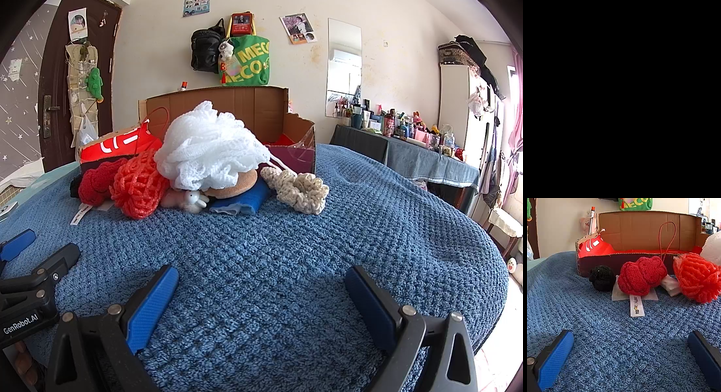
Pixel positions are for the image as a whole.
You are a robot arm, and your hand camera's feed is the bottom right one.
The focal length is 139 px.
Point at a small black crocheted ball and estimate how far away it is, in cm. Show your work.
Location: (602, 278)
Edges: (599, 291), (605, 266)
Size in pixels = √((605 − 599)² + (291 − 266)²) = 26 px
True size ≈ 3.4 cm
Distance from the camera = focal length × true size / size in pixels = 139 × 3.4 / 26 = 18.2 cm
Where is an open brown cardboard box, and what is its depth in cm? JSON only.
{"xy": [649, 230], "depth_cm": 43.6}
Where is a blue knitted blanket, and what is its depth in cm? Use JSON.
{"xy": [622, 364], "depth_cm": 8.5}
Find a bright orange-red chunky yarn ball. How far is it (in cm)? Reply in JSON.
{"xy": [700, 277], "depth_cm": 13.7}
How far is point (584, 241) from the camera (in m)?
0.263
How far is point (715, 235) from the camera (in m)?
0.168
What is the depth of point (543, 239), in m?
1.295
